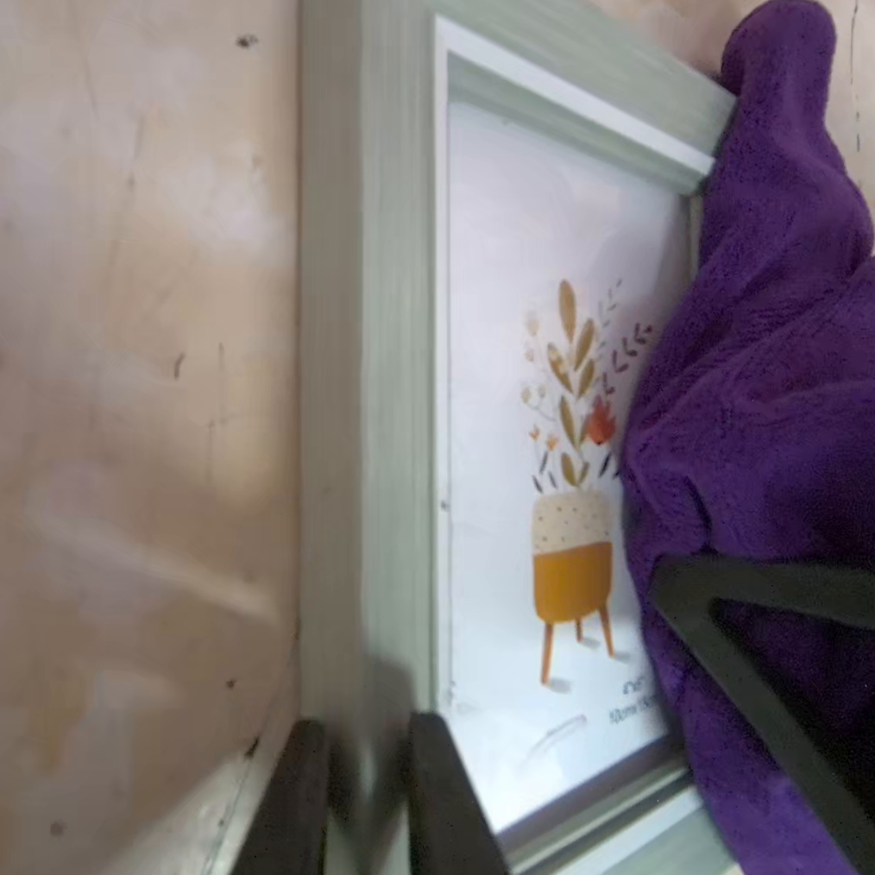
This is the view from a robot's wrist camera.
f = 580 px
Query: If I want the fingers aimed exactly at the cloth at x=824, y=447, how do I shift them without going forward?
(A) 9.2 centimetres to the right, then 3.2 centimetres down
(B) 9.2 centimetres to the right, then 3.2 centimetres up
(C) 9.2 centimetres to the left, then 3.2 centimetres up
(D) 9.2 centimetres to the left, then 3.2 centimetres down
Result: (B) 9.2 centimetres to the right, then 3.2 centimetres up
Query: Moving forward 2 centimetres along where it's aimed, does the hand stay short of the cloth at x=824, y=447?
(A) No
(B) Yes
Result: (B) Yes
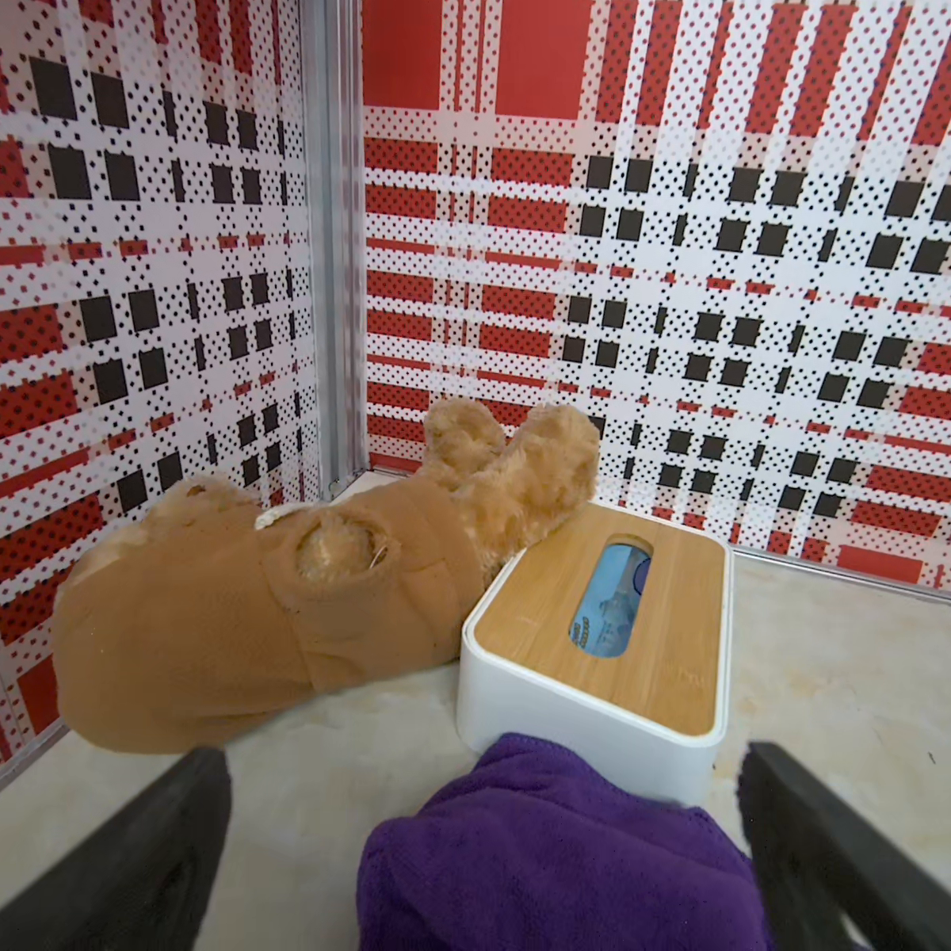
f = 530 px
Query: If I want the fingers aimed exactly at the cloth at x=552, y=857, how do I shift them without going forward?
(A) 2.4 centimetres to the right, then 9.0 centimetres down
(B) 2.4 centimetres to the right, then 9.0 centimetres up
(C) 2.4 centimetres to the left, then 9.0 centimetres up
(D) 2.4 centimetres to the left, then 9.0 centimetres down
Result: (A) 2.4 centimetres to the right, then 9.0 centimetres down
Query: Moving forward 9 centimetres along where it's aimed, does the hand stay short of the wooden lid?
(A) Yes
(B) No
Result: (A) Yes
